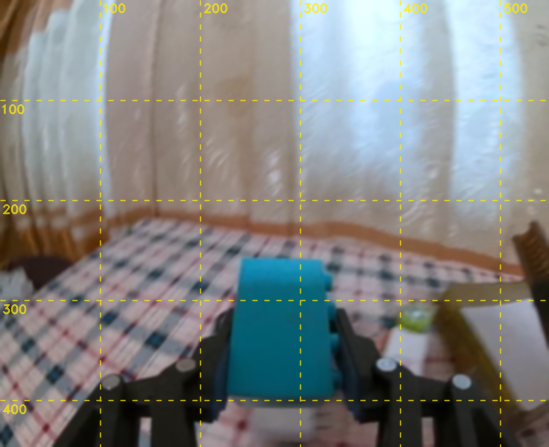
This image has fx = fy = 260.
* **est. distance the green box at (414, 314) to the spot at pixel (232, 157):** 38.9 cm
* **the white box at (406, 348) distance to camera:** 21.2 cm
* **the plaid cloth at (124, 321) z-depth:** 26.5 cm
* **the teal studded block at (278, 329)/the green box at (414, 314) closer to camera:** the teal studded block
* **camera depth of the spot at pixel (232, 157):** 46.2 cm
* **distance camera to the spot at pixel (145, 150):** 49.3 cm
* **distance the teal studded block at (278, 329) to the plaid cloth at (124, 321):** 26.7 cm
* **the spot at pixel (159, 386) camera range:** 6.0 cm
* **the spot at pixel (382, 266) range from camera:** 40.8 cm
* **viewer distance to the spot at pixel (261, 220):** 49.1 cm
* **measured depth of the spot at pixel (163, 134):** 47.2 cm
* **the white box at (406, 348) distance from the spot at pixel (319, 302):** 18.3 cm
